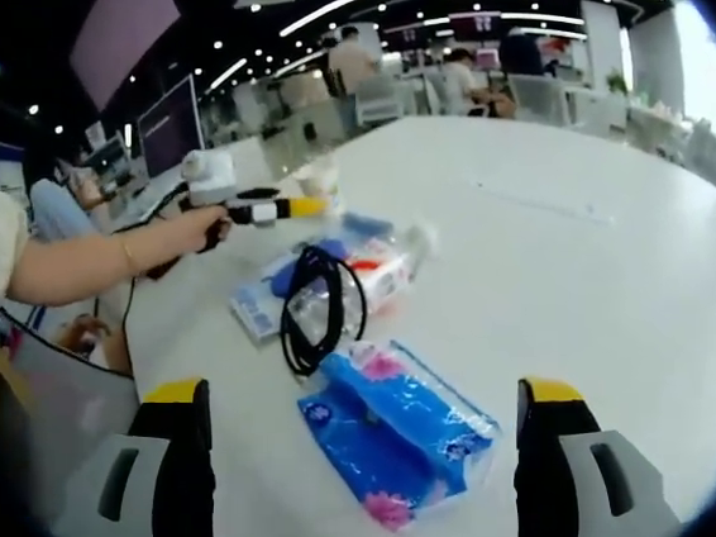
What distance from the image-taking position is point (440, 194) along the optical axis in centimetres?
41.1

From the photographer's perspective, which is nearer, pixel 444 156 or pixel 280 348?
pixel 280 348

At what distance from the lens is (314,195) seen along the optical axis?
0.413 m

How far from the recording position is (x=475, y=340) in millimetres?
210

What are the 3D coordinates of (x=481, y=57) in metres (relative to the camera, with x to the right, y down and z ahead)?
(1.321, -2.263, 1.989)

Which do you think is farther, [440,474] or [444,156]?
[444,156]

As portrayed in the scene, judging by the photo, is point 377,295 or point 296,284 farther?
point 296,284

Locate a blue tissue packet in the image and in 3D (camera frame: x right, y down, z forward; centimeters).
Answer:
(392, 431), at (2.2, 10.2, 14.6)

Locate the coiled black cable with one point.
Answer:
[319,308]

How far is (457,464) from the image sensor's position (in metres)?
0.116

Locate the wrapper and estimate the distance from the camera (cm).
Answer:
[377, 276], 23.6 cm

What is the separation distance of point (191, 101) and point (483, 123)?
2.834 ft

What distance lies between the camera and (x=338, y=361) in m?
0.181

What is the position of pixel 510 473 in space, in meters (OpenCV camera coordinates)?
(0.102, 0.139, 0.119)

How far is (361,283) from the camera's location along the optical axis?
9.09 inches

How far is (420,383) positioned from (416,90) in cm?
342.9

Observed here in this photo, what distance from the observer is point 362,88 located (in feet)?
7.965

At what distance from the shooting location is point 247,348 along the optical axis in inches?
10.46

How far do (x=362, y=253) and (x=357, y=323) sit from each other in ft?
0.215

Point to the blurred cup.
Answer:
(319, 176)

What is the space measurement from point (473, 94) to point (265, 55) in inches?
172.95
